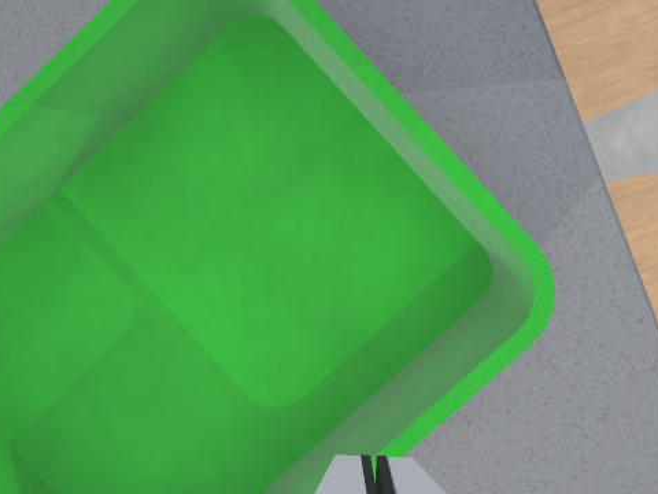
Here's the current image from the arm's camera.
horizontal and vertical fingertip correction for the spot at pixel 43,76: 3.5 in left and 3.5 in up
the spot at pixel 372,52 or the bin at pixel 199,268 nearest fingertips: the bin
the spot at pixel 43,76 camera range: 7.5 in
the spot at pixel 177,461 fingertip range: 6.3 in
